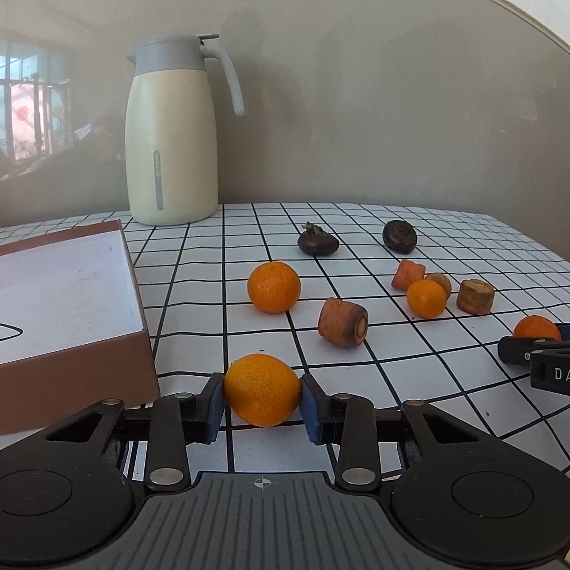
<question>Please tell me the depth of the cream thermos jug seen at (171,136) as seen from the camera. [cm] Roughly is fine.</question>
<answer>Approx. 37 cm</answer>
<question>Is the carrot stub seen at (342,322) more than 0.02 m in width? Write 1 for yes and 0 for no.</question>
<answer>1</answer>
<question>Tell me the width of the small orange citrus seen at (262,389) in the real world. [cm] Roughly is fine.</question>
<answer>Approx. 3 cm</answer>
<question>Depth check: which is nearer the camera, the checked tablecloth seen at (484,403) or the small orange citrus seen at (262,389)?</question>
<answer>The small orange citrus</answer>
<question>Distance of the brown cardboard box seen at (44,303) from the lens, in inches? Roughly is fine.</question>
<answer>Approx. 10 in</answer>
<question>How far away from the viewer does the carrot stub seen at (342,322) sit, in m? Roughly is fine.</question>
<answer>Approx. 0.20 m</answer>
